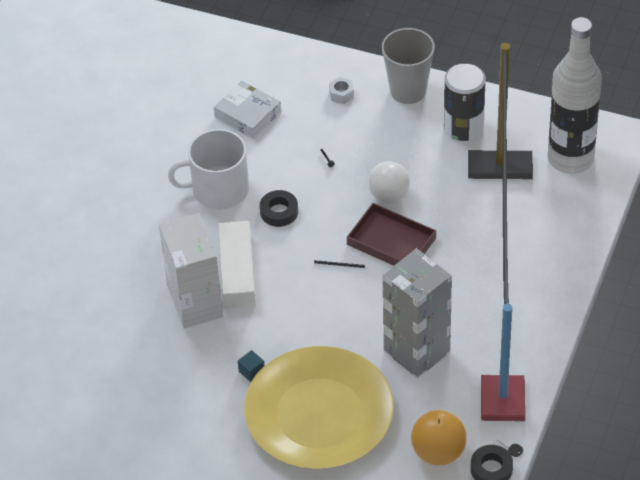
How far is the nut @ 341,95 from where the picture was taken? A rough figure will do.
about 12 feet
Let me know whether the mug @ 216,169 is farther from the camera than 30 feet.
no
Assess if the surface at 384,14 is at a larger distance from the camera than the surface at 208,310.
yes
Which one is less deep in the scene, the surface at 347,414 or the surface at 542,88?
the surface at 347,414
What's the camera depth reading for the surface at 495,413? A rough figure will do.
about 11 feet
